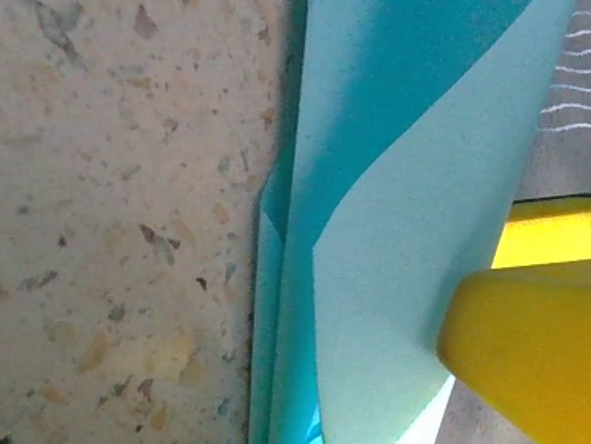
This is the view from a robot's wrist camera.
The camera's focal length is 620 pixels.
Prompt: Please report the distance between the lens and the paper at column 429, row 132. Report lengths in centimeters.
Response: 10.0 cm

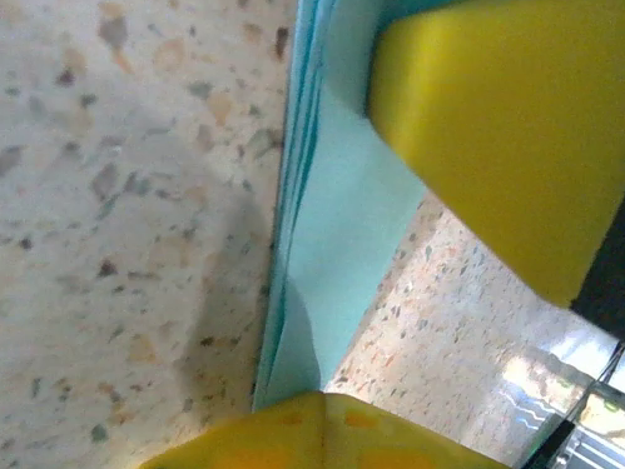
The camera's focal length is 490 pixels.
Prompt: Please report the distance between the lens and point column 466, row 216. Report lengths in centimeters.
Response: 6.0 cm

